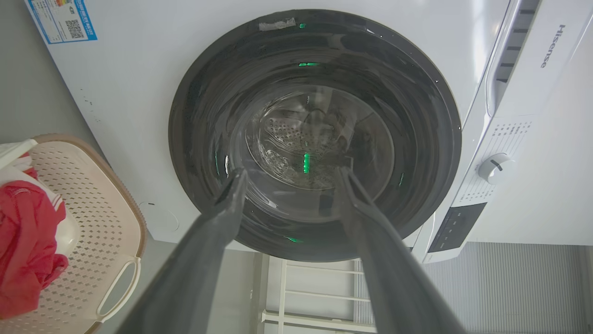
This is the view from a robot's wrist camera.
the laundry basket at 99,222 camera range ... 17.3 inches
